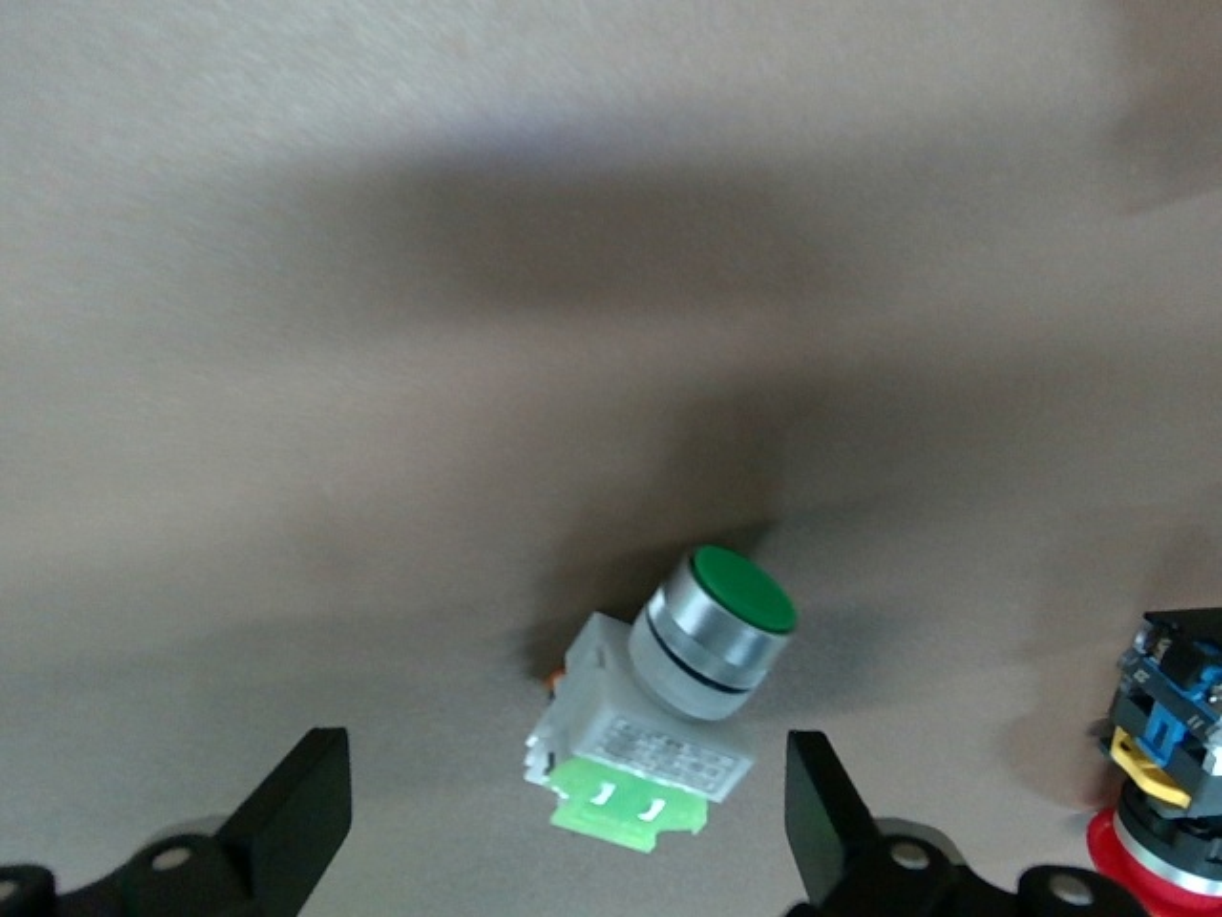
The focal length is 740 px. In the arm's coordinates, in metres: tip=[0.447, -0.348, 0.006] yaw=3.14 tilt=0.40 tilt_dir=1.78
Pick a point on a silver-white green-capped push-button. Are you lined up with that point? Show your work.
Silver-white green-capped push-button: at (669, 709)
Spot straight below the gripper: (570, 746)
Offset right in the image ≈ 0.021 m
Offset up in the image ≈ 0.016 m
Image right, in the arm's axes = (cos(yaw), sin(yaw)) = (cos(3.14), sin(3.14)) = (-1.000, 0.002)
Image up, in the arm's axes = (-sin(yaw), cos(yaw)) = (-0.002, -1.000)
Move = offset right × image right + offset up × image up = 0.021 × (-1.000, 0.002) + 0.016 × (-0.002, -1.000) = (-0.021, -0.016) m
Goal = tip + move = (0.447, -0.348) + (-0.021, -0.016) = (0.426, -0.364) m
Length of the move = √((-0.021)² + (-0.016)²) = 0.026 m
Lined up (within 0.02 m)? 0.026 ≥ 0.02, so no
